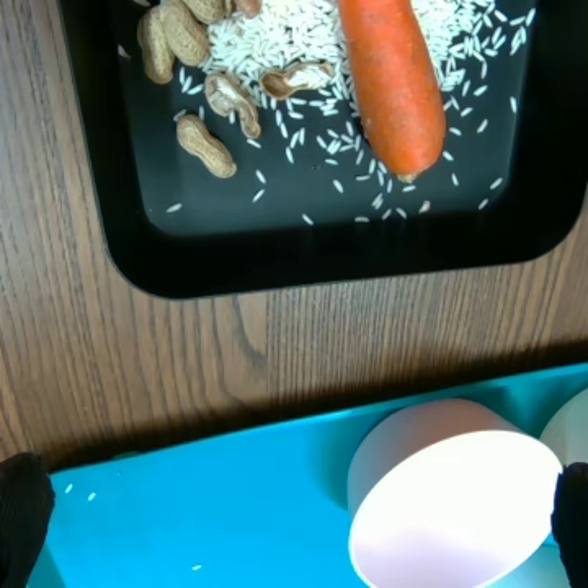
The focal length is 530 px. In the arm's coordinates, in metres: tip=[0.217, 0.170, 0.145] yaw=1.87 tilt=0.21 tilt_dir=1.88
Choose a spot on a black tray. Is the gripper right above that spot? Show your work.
Black tray: at (239, 245)
Where the gripper would land: (228, 223)
Offset right in the picture ≈ 0.004 m
Offset up in the picture ≈ -0.010 m
Picture right, in the arm's axes = (cos(yaw), sin(yaw)) = (cos(1.87), sin(1.87)) = (-0.295, 0.956)
Picture up, in the arm's axes = (-sin(yaw), cos(yaw)) = (-0.956, -0.295)
Move = offset right × picture right + offset up × picture up = 0.004 × (-0.295, 0.956) + (-0.010) × (-0.956, -0.295) = (0.008, 0.007) m
New position = tip + move = (0.217, 0.170) + (0.008, 0.007) = (0.225, 0.177) m
Length of the move = √(0.008² + 0.007²) = 0.011 m
Lined up (within 0.02 m)? 0.011 < 0.02, so yes
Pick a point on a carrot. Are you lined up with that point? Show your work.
Carrot: at (394, 75)
Where the gripper would land: (228, 223)
Offset right in the picture ≈ 0.058 m
Offset up in the picture ≈ 0.060 m
Picture right, in the arm's axes = (cos(yaw), sin(yaw)) = (cos(1.87), sin(1.87)) = (-0.295, 0.956)
Picture up, in the arm's axes = (-sin(yaw), cos(yaw)) = (-0.956, -0.295)
Move = offset right × picture right + offset up × picture up = 0.058 × (-0.295, 0.956) + 0.060 × (-0.956, -0.295) = (-0.074, 0.038) m
New position = tip + move = (0.217, 0.170) + (-0.074, 0.038) = (0.143, 0.208) m
Length of the move = √((-0.074)² + 0.038²) = 0.083 m
Lined up (within 0.02 m)? 0.083 ≥ 0.02, so no
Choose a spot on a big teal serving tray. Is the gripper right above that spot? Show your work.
Big teal serving tray: at (213, 512)
Where the gripper would land: (228, 223)
Offset right in the picture ≈ -0.017 m
Offset up in the picture ≈ -0.171 m
Picture right, in the arm's axes = (cos(yaw), sin(yaw)) = (cos(1.87), sin(1.87)) = (-0.295, 0.956)
Picture up, in the arm's axes = (-sin(yaw), cos(yaw)) = (-0.956, -0.295)
Move = offset right × picture right + offset up × picture up = -0.017 × (-0.295, 0.956) + (-0.171) × (-0.956, -0.295) = (0.168, 0.034) m
New position = tip + move = (0.217, 0.170) + (0.168, 0.034) = (0.385, 0.204) m
Length of the move = √(0.168² + 0.034²) = 0.171 m
Lined up (within 0.02 m)? 0.171 ≥ 0.02, so no
